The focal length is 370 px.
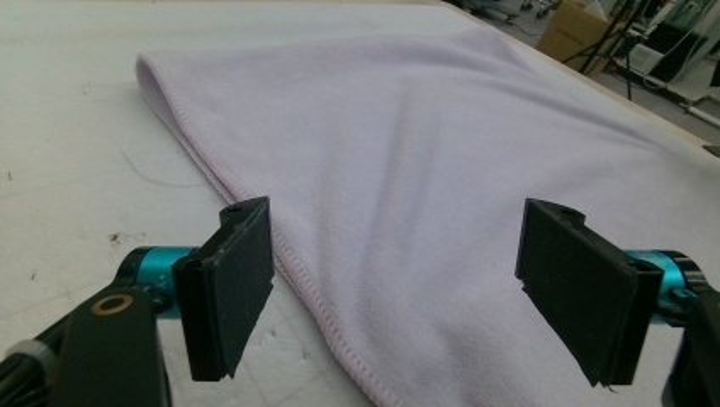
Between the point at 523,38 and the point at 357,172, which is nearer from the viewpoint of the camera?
the point at 357,172

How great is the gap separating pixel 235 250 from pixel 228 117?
0.17 metres

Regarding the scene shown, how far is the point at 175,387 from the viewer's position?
11.5 centimetres

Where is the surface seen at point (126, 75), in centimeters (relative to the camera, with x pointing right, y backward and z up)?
(-14.6, -22.8, 8.0)

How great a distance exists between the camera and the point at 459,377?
0.14 m

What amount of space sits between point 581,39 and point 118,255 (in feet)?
9.83

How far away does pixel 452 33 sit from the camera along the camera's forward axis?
44.5cm

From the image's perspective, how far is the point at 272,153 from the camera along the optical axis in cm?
20.7

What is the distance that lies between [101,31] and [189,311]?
281 millimetres

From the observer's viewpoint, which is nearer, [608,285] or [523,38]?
[608,285]

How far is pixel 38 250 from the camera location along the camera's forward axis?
0.14 m

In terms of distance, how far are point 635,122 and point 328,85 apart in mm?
328

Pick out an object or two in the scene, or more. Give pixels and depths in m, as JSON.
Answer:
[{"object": "towel", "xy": [408, 153], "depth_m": 0.238}]

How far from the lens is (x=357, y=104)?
268 millimetres

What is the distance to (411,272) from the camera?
0.557ft

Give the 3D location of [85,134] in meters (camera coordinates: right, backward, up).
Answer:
(-0.138, -0.183, 0.034)

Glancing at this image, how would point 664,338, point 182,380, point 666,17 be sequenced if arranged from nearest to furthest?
point 182,380
point 664,338
point 666,17

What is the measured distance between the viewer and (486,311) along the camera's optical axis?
16.4 centimetres
